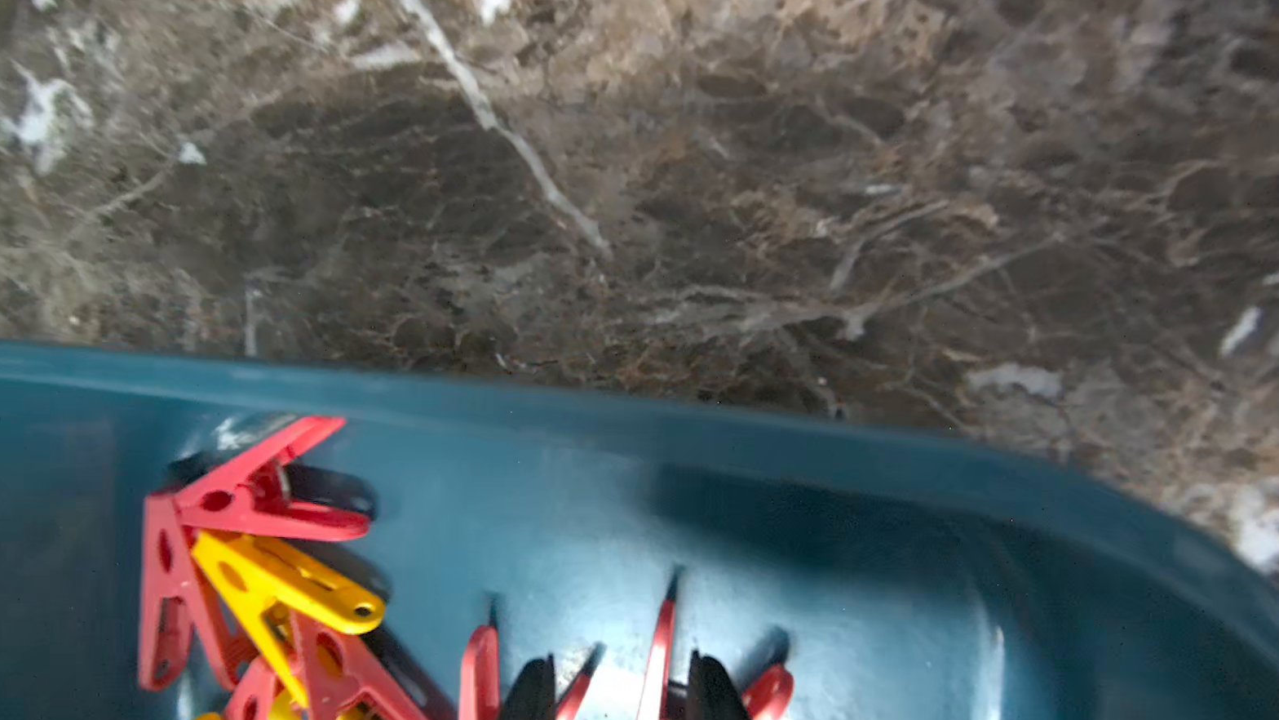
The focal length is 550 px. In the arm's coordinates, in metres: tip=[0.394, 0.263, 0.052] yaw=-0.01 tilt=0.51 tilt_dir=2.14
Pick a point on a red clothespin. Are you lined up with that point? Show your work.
Red clothespin: pixel (657, 668)
Going straight down, the gripper lands at: (660, 595)
Gap right in the picture ≈ 0.000 m
Gap up in the picture ≈ -0.015 m
Picture right, in the arm's axes = (cos(yaw), sin(yaw)) = (cos(-0.01), sin(-0.01)) = (1.000, -0.010)
Picture up, in the arm's axes = (-sin(yaw), cos(yaw)) = (0.010, 1.000)
Move = gap right × picture right + gap up × picture up = 0.000 × (1.000, -0.010) + (-0.015) × (0.010, 1.000) = (0.000, -0.015) m
Goal = tip + move = (0.394, 0.263) + (0.000, -0.015) = (0.394, 0.248) m
Length of the move = √(0.000² + (-0.015)²) = 0.015 m
Lined up (within 0.02 m)? 0.015 < 0.02, so yes
